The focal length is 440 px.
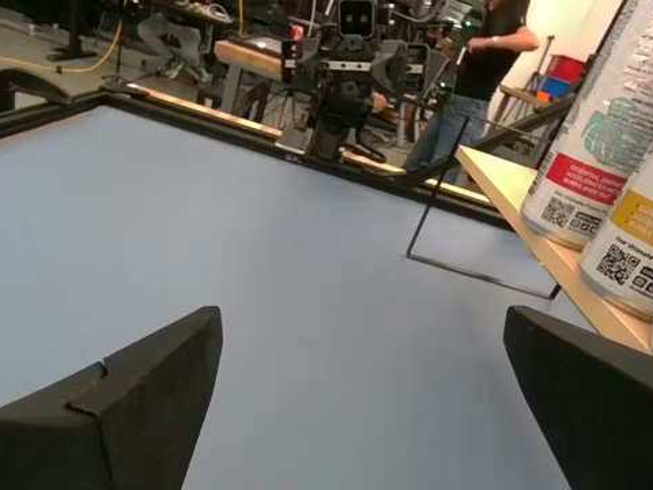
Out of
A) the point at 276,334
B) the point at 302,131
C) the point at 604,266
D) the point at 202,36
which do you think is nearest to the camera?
the point at 604,266

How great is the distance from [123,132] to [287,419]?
54.0 centimetres

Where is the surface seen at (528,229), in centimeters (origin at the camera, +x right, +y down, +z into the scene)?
(13.6, -1.0, 29.7)

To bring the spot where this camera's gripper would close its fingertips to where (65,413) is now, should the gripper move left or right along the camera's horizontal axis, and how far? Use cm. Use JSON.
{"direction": "left", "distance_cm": 4.4}

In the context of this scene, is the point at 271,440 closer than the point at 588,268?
No

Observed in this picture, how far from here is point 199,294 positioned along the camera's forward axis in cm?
38.8

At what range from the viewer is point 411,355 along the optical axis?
41.1cm

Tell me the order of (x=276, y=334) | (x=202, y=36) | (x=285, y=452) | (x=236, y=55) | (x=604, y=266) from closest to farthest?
1. (x=604, y=266)
2. (x=285, y=452)
3. (x=276, y=334)
4. (x=236, y=55)
5. (x=202, y=36)

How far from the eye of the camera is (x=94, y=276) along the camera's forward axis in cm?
36.2

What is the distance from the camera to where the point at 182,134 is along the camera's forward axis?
29.59 inches

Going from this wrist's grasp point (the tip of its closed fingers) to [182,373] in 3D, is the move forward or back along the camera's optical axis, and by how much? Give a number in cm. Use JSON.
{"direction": "back", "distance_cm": 2.6}

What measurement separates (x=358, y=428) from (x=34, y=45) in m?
4.756

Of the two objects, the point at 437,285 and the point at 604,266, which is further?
the point at 437,285

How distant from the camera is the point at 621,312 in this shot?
214 millimetres

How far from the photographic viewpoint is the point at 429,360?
0.412 m

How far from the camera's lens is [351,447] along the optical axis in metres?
0.307

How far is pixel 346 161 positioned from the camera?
2.598 feet

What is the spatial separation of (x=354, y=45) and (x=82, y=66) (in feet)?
12.991

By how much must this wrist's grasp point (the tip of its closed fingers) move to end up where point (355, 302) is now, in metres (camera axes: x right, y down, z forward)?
(0.021, 0.040, 0.348)

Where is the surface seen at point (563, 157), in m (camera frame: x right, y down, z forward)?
(0.146, -0.054, 0.270)

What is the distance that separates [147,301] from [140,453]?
0.313 m

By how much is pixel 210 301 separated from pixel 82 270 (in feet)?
0.356

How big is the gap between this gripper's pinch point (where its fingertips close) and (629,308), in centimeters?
17.3

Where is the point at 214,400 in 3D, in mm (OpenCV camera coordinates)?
(-77, 106, 298)

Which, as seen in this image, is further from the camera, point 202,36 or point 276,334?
point 202,36

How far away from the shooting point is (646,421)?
66 millimetres

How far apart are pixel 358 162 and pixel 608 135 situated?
563mm
